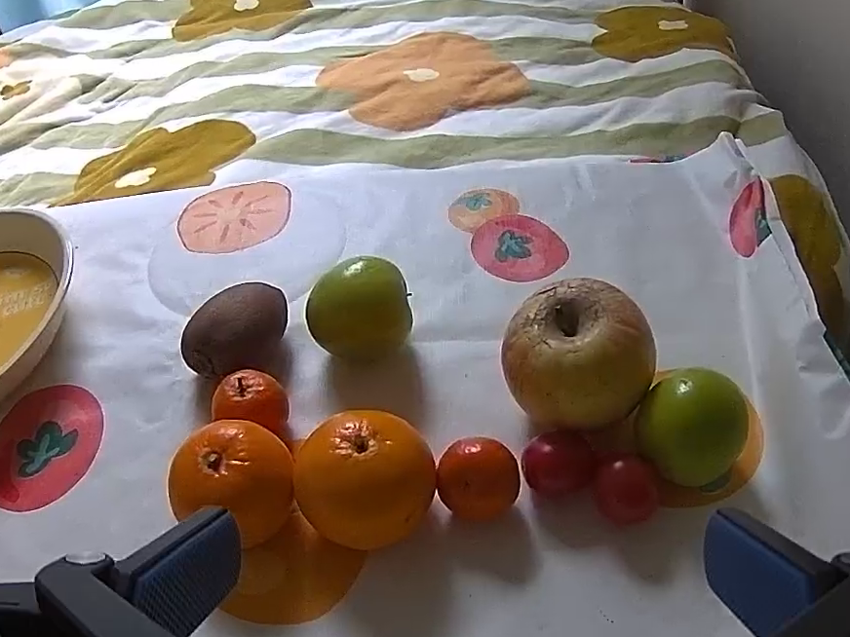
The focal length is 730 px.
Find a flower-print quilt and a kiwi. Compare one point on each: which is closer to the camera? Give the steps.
Flower-print quilt: at (507, 56), depth ≈ 101.4 cm
Kiwi: at (242, 320), depth ≈ 36.2 cm
Compare the depths: 36.2 < 101.4
Closer: kiwi
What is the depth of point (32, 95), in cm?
100.9
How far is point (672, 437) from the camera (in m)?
0.305
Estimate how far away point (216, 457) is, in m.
0.292
